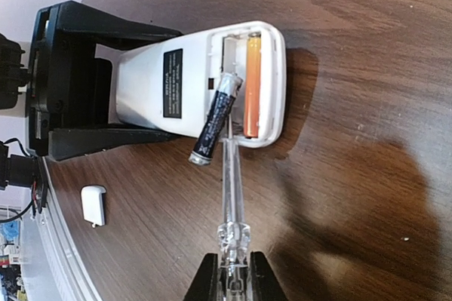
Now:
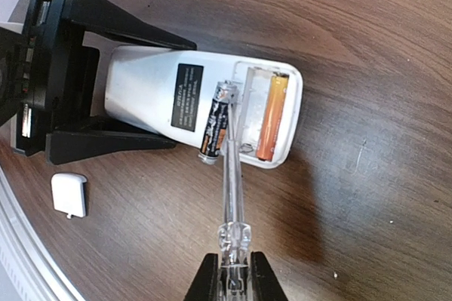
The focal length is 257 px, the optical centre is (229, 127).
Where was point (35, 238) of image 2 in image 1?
[73, 247]
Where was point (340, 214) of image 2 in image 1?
[332, 227]
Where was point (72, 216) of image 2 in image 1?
[95, 225]
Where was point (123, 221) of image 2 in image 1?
[129, 229]
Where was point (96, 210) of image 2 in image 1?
[111, 219]
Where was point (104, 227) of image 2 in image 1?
[117, 235]
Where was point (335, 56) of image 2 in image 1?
[316, 25]
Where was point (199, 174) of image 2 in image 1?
[185, 179]
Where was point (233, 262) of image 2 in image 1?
on the gripper
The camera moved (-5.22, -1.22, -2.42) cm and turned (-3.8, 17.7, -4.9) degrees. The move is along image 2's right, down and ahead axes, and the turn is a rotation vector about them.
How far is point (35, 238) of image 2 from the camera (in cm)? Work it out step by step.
Match in image 1: (73, 247)
Lens distortion: too large to triangulate
Depth by eye ≈ 20.9 cm
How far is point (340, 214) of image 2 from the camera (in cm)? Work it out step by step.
Match in image 1: (332, 227)
Lens distortion: too large to triangulate
Depth by eye ≈ 12.4 cm
